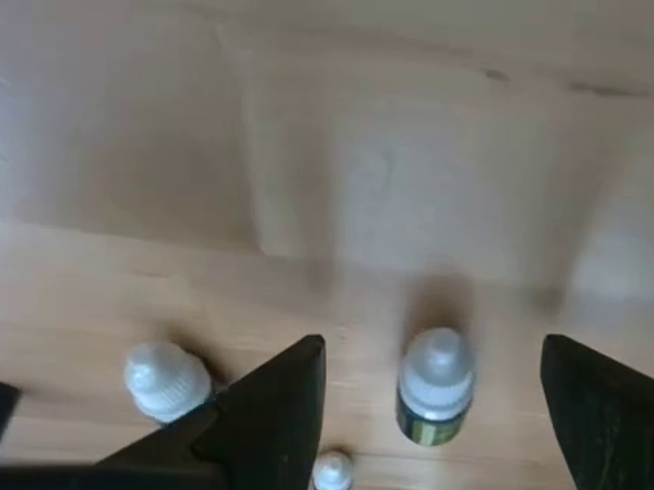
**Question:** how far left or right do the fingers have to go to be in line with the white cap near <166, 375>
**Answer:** Left: 6.6cm.

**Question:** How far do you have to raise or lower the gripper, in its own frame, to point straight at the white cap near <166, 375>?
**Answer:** Down: 0.8cm.

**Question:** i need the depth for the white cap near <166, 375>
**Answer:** 11.8cm.

